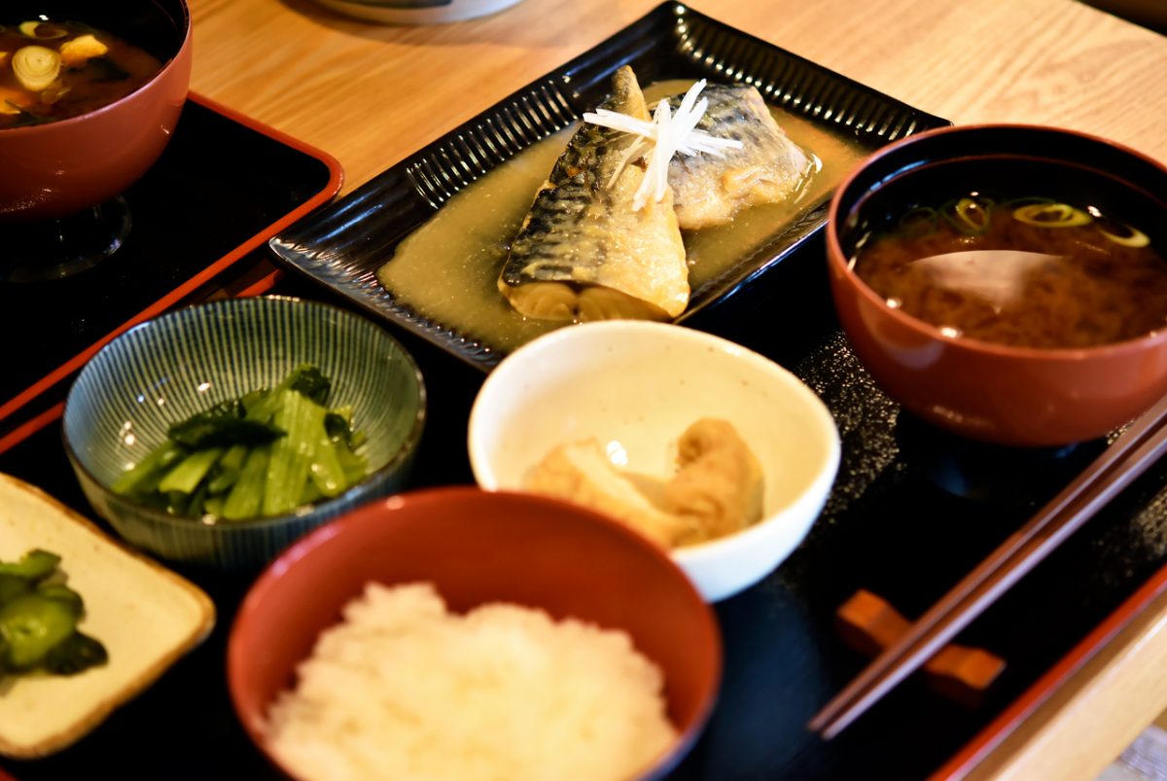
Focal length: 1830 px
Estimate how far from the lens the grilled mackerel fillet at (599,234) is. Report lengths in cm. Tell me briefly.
62.6 centimetres or so.
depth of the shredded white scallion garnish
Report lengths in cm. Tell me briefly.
Estimated at 65.2 centimetres.
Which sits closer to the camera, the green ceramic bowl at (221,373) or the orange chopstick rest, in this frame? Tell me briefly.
Closer: the orange chopstick rest
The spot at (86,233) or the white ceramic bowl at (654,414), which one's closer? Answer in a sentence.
The white ceramic bowl at (654,414) is closer.
